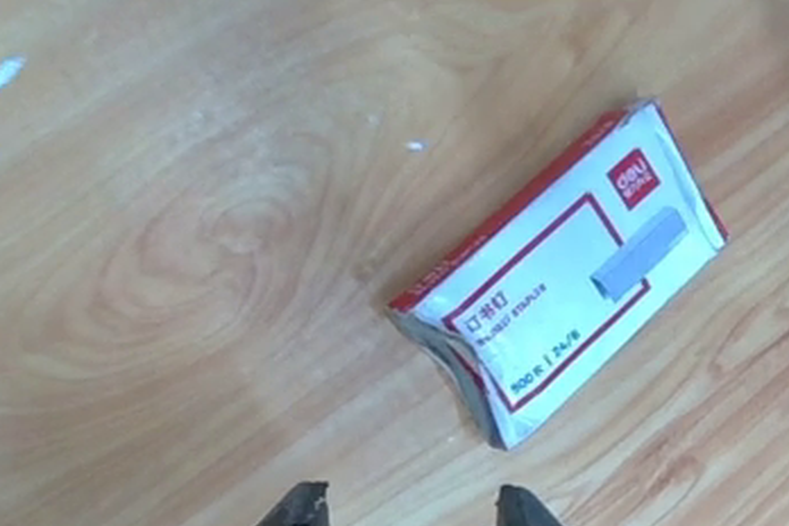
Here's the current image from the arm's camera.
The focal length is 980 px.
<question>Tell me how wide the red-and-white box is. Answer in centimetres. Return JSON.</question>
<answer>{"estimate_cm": 4.0}</answer>
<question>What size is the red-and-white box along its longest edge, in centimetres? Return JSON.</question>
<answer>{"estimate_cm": 6.9}</answer>
